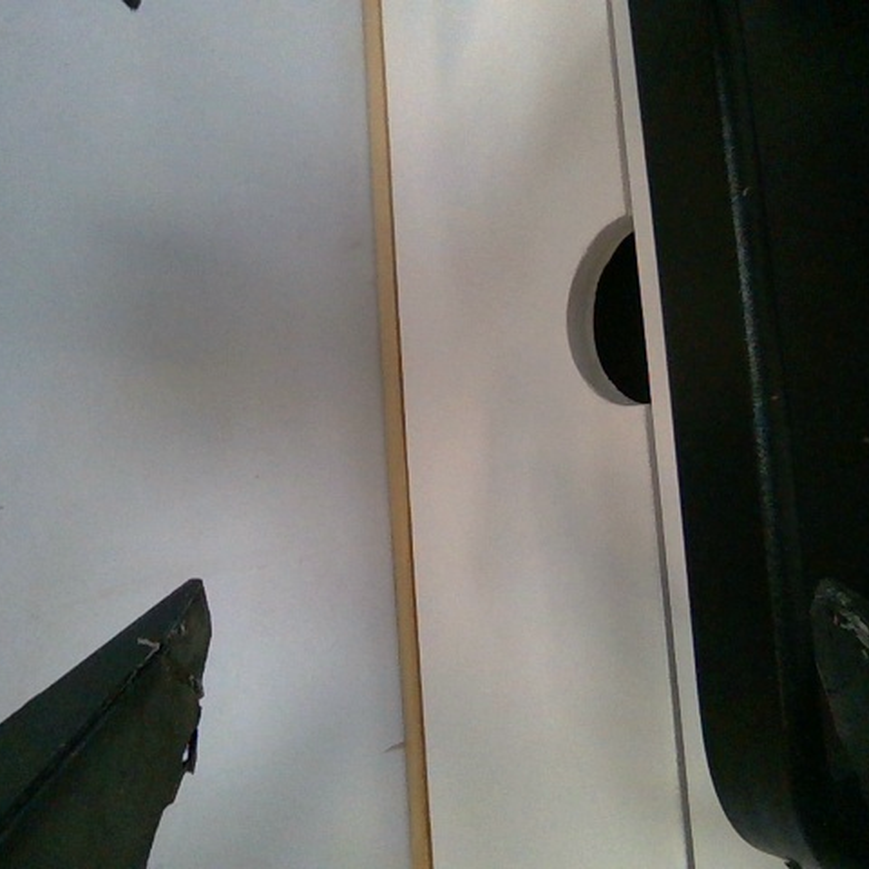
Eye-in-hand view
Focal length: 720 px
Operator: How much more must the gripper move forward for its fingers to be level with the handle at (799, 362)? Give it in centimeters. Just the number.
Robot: 0.6
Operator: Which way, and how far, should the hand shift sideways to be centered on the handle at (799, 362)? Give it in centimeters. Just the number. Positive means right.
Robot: 3.7
